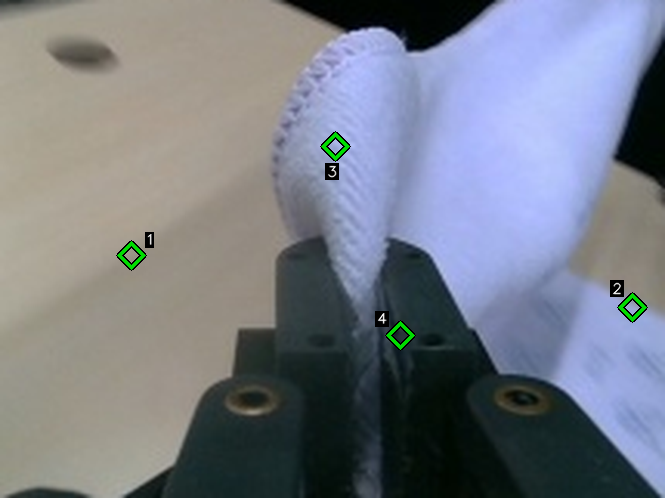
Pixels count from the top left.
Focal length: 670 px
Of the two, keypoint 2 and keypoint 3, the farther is keypoint 2.
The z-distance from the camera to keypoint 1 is 36 cm.
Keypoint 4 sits 8 cm from the camera.
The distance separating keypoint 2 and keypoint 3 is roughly 37 cm.
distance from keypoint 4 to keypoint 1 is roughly 30 cm
